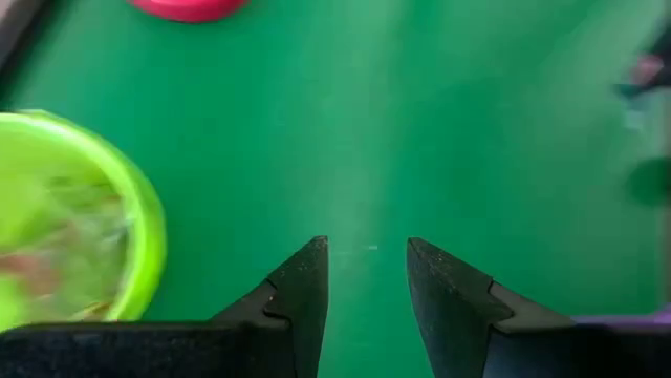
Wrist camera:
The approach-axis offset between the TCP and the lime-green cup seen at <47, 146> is 11.0 centimeters.
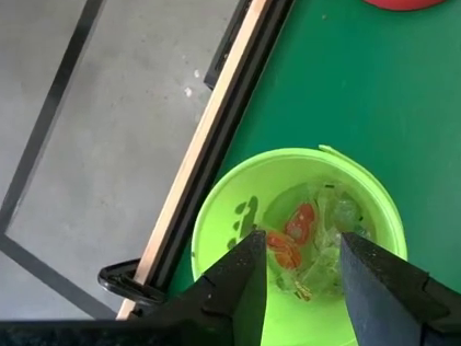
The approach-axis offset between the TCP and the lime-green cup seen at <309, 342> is 10.8 centimeters.
